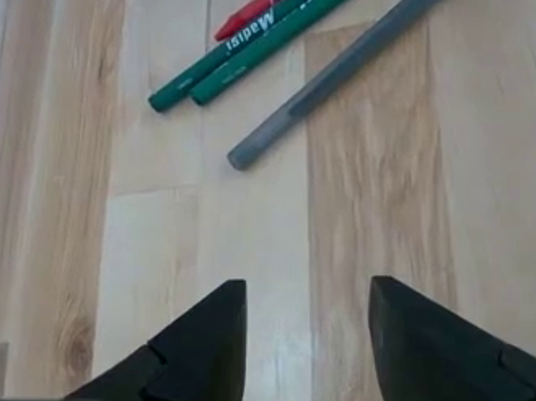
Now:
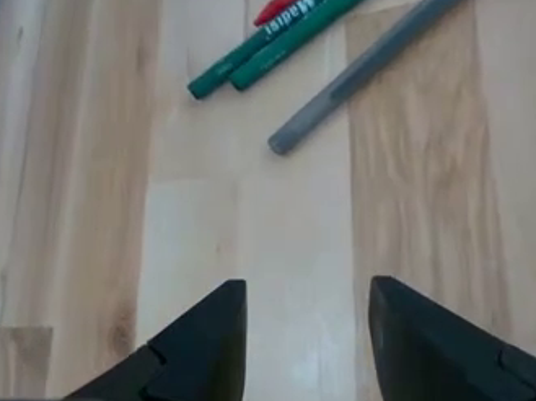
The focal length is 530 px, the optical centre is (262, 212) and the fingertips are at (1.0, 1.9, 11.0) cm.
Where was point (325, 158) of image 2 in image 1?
[283, 173]
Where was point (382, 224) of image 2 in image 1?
[338, 238]
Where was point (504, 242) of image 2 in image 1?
[454, 256]
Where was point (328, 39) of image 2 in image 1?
[287, 56]
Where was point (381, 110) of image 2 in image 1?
[339, 127]
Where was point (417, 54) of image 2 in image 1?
[374, 72]
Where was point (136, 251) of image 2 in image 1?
[95, 265]
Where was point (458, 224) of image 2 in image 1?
[411, 238]
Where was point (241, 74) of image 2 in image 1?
[202, 88]
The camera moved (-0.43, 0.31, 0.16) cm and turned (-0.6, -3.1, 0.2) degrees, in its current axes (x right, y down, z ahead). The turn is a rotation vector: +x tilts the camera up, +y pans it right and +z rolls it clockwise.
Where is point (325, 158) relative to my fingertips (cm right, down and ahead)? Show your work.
Same point in image 1: (283, 173)
Lens distortion: small
Corrected for the turn = (283, 173) rotated by (0.6, 3.1, -0.2) degrees = (312, 167)
Shift in x = 312 - 325 = -13 px
Pixels from centre = 312 - 262 = 50 px
Depth = (focal length * move right - pixels from centre * move ahead) / shift = (530 * (-0.43) - 50 * 0.16) / (-13) = (-227.9 - 8) / (-13) = -235.9 / (-13) = 18.1 cm
Right of the camera = (x - centre x) * depth / focal length = (325 - 262) * 18.1 / 530 = 2.2 cm
Down from the camera = (y - centre y) * depth / focal length = (158 - 212) * 18.1 / 530 = -1.8 cm
From the fingertips = (right, down, depth) - fingertips = (2.2, -1.8, 18.1) - (1.0, 1.9, 11.0) = (1.2, -3.7, 7.1) cm
Between the fingers? no
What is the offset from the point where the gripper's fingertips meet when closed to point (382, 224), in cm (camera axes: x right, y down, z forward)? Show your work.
Same point in image 1: (338, 238)
Lens distortion: small
Corrected for the turn = (338, 238) rotated by (0.6, 3.1, -0.2) degrees = (368, 232)
Shift in x = 368 - 382 = -14 px
Pixels from centre = 368 - 262 = 106 px
Depth = (focal length * move right - pixels from centre * move ahead) / shift = (530 * (-0.43) - 106 * 0.16) / (-14) = (-227.9 - 16.96) / (-14) = -244.86 / (-14) = 17.5 cm
Right of the camera = (x - centre x) * depth / focal length = (382 - 262) * 17.5 / 530 = 4.0 cm
Down from the camera = (y - centre y) * depth / focal length = (224 - 212) * 17.5 / 530 = 0.4 cm
From the fingertips = (right, down, depth) - fingertips = (4.0, 0.4, 17.5) - (1.0, 1.9, 11.0) = (3.0, -1.5, 6.5) cm
Between the fingers? no
